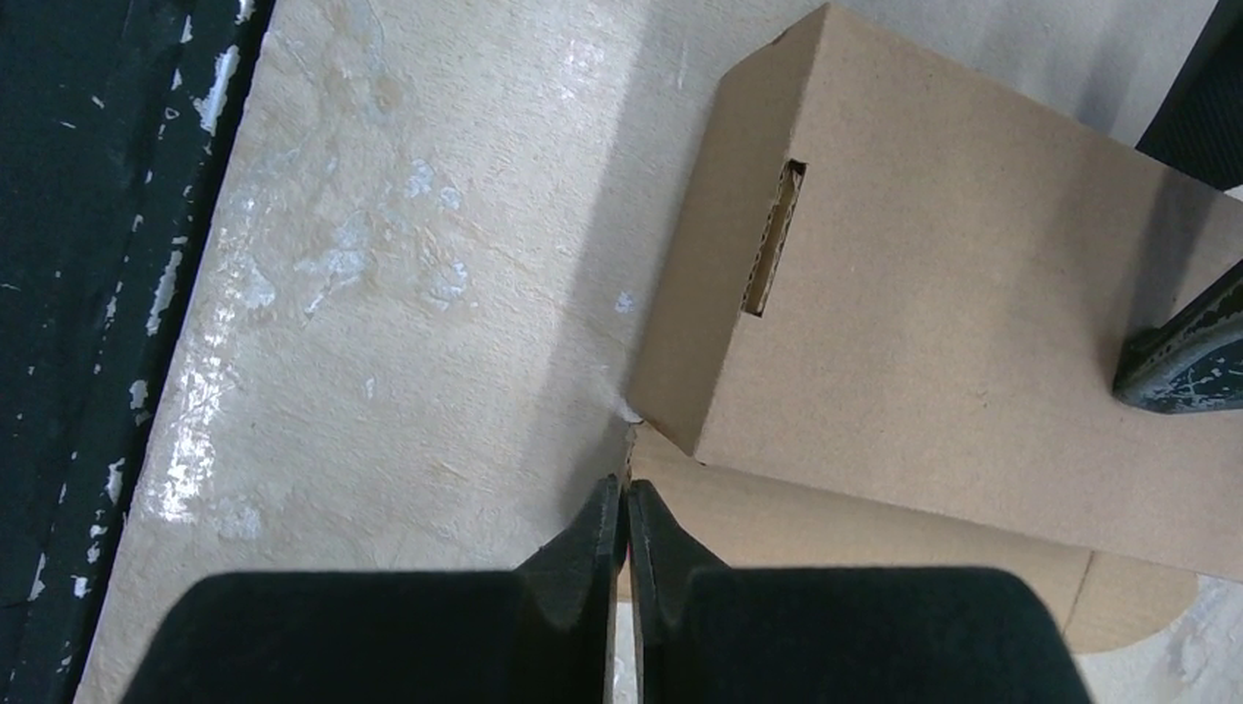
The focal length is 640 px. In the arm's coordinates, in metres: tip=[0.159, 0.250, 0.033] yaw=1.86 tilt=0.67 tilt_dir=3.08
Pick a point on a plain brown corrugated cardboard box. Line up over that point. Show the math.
Plain brown corrugated cardboard box: pixel (998, 241)
Where the gripper would land: (600, 440)
Gap right in the image ≈ 0.075 m
Gap up in the image ≈ 0.053 m
Image right, in the arm's axes = (cos(yaw), sin(yaw)) = (cos(1.86), sin(1.86)) = (-0.285, 0.958)
Image up, in the arm's axes = (-sin(yaw), cos(yaw)) = (-0.958, -0.285)
Move = gap right × image right + gap up × image up = 0.075 × (-0.285, 0.958) + 0.053 × (-0.958, -0.285) = (-0.072, 0.057) m
New position = tip + move = (0.159, 0.250) + (-0.072, 0.057) = (0.087, 0.307) m
Distance to move = √((-0.072)² + 0.057²) = 0.092 m
Lined up before moving (within 0.02 m)? 0.092 ≥ 0.02, so no
